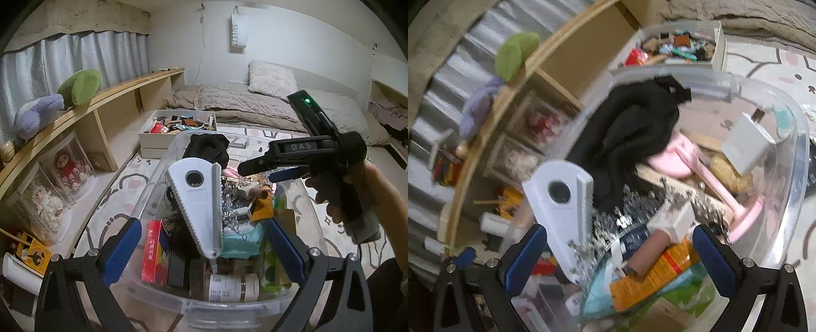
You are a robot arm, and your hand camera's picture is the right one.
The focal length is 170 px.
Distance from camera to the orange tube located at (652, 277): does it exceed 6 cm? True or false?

True.

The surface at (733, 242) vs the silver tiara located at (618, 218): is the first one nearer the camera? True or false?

True.

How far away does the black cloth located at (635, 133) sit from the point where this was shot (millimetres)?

~183 mm.

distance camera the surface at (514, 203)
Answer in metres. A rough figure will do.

~0.56 m.

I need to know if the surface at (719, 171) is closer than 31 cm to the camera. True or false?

True.

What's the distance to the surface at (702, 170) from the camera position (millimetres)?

~172 mm.

